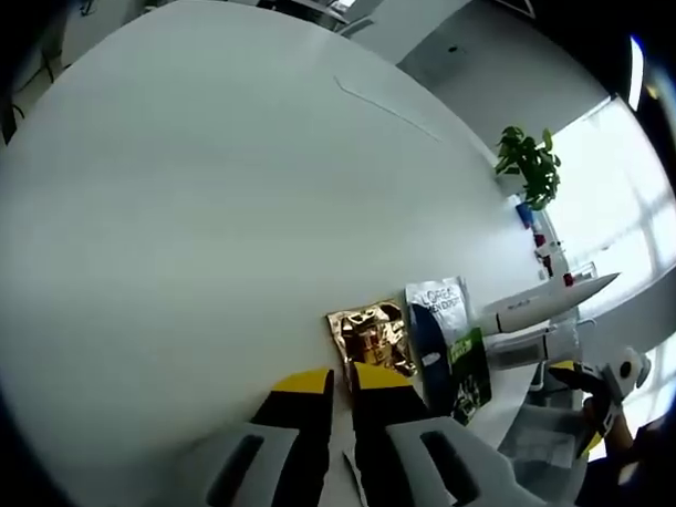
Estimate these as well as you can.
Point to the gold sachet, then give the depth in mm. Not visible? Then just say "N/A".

(367, 335), 145 millimetres

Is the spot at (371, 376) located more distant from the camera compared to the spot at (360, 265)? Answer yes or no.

No

